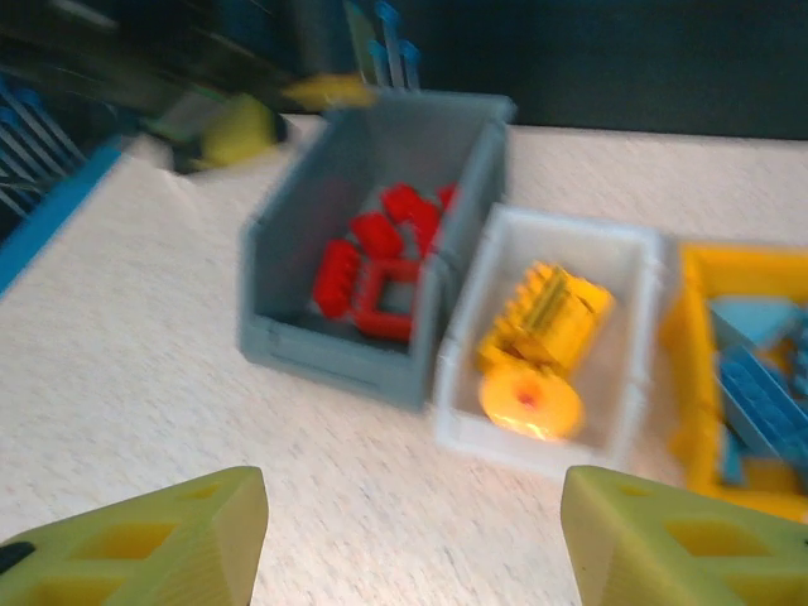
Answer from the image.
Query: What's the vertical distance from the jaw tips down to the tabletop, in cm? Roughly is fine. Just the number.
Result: 26
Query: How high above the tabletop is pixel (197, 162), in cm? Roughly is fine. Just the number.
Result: 22
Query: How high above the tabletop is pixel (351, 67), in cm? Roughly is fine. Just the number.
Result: 25
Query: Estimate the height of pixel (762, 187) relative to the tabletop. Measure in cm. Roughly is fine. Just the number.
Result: 0
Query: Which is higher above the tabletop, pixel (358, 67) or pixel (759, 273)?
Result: pixel (358, 67)
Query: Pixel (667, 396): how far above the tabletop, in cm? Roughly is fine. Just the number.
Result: 0
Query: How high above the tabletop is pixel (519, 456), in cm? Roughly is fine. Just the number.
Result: 3
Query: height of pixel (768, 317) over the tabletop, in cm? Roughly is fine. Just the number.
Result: 3
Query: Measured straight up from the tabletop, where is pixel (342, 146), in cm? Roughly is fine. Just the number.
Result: 9
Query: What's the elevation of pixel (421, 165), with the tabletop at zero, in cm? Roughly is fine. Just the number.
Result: 4
